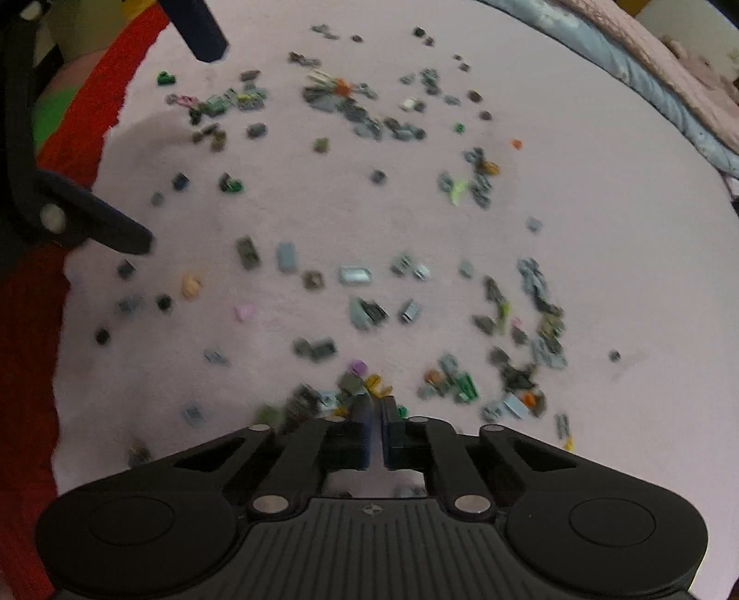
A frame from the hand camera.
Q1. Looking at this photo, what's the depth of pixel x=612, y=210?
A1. 29 centimetres

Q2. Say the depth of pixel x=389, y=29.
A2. 28 centimetres

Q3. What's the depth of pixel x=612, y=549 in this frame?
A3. 4 centimetres

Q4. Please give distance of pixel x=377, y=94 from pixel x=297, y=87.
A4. 7 centimetres

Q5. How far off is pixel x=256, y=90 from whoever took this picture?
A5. 23 centimetres

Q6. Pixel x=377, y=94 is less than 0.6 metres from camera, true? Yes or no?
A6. yes

